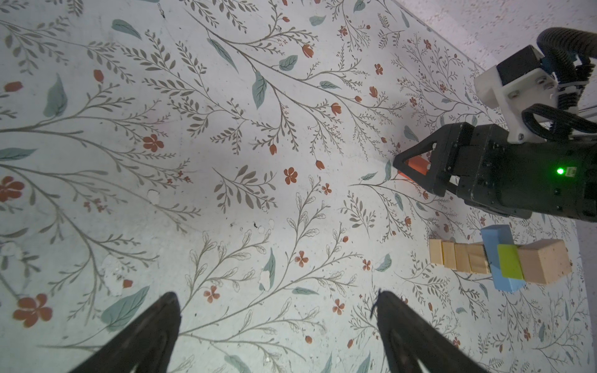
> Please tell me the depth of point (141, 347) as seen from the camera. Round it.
Point (141, 347) sits 7 centimetres from the camera.
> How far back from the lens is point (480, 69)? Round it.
Along the camera's viewing axis, point (480, 69) is 42 centimetres out.
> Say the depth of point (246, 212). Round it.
The camera depth at point (246, 212) is 20 centimetres.
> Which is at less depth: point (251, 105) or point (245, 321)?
Between point (251, 105) and point (245, 321), the one more in the foreground is point (245, 321).
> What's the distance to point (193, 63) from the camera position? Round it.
The distance between the lens and point (193, 63) is 20 centimetres.
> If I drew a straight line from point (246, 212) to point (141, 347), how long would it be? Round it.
Point (246, 212) and point (141, 347) are 13 centimetres apart.
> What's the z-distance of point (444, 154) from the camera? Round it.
The range from the camera to point (444, 154) is 21 centimetres.
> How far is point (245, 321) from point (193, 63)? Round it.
The straight-line distance between point (245, 321) and point (193, 63) is 23 centimetres.
